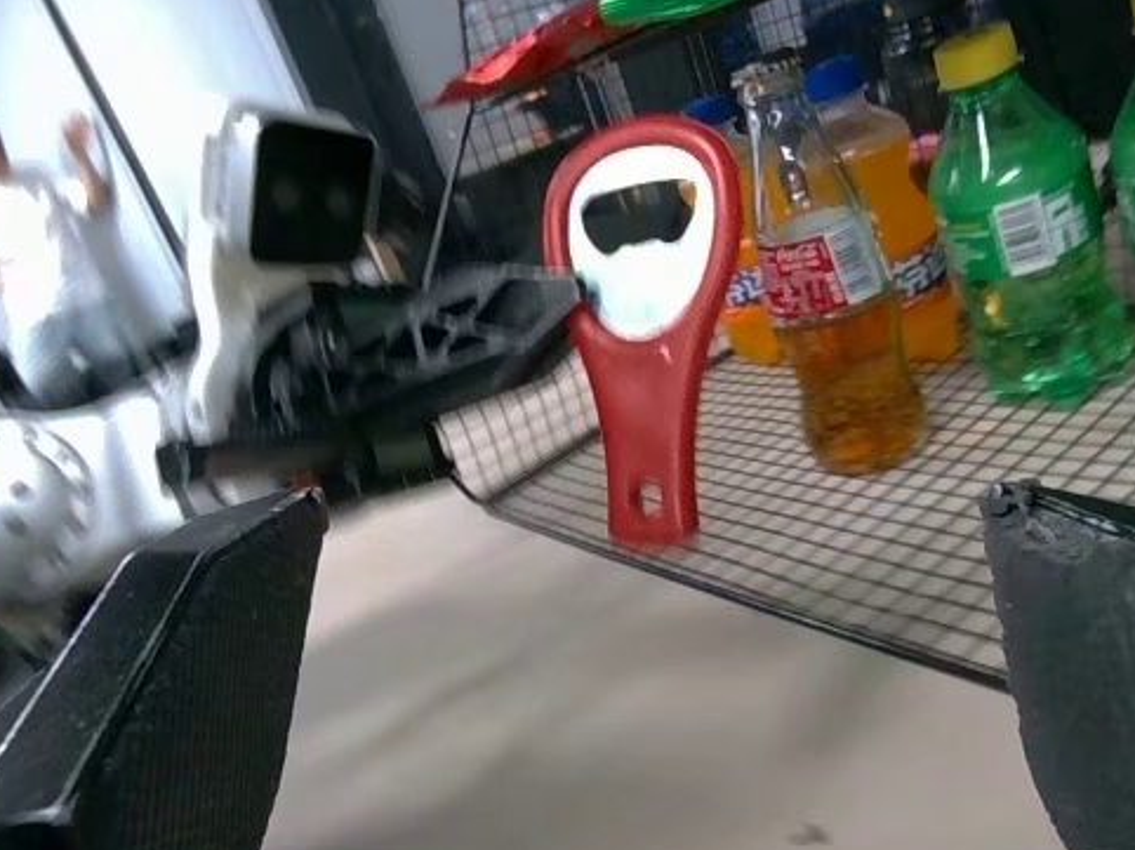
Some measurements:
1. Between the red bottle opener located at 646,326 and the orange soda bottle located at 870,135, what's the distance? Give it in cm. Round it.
29
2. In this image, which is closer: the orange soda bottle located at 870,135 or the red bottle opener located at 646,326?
red bottle opener
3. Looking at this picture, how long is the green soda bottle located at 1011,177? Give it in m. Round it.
0.15
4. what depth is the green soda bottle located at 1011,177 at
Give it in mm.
350
